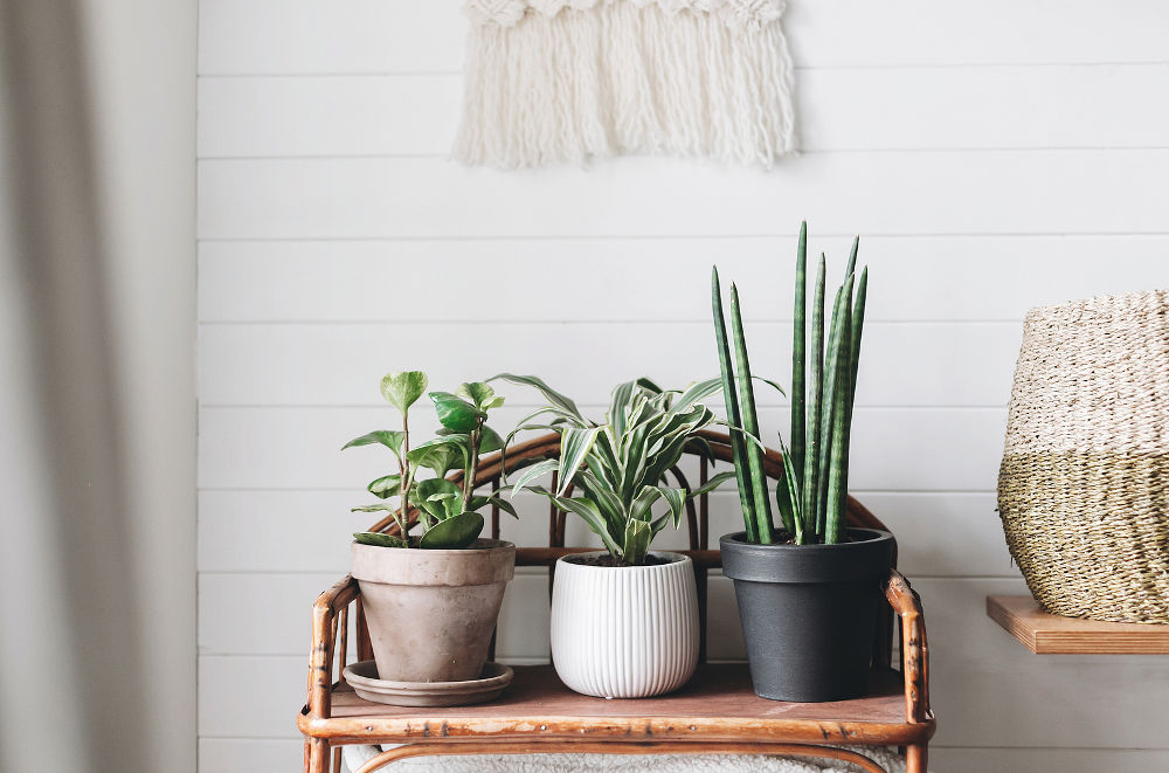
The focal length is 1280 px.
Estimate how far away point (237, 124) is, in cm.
144.2
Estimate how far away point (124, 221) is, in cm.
133.1
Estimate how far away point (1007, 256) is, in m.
1.40
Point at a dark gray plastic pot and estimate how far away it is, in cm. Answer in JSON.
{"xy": [809, 612], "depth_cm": 112.5}
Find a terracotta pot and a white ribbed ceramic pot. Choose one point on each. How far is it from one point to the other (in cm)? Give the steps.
Terracotta pot: at (433, 607), depth ≈ 113.3 cm
White ribbed ceramic pot: at (624, 627), depth ≈ 115.0 cm
Gap across the image ≈ 17.2 cm
Depth gap = 115.0 − 113.3 = 1.7 cm
Straight-line distance = √(gap across the image² + depth gap²) = √(17.2² + 1.7²) = 17.3 cm
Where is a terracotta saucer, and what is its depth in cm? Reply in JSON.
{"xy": [427, 689], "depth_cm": 112.6}
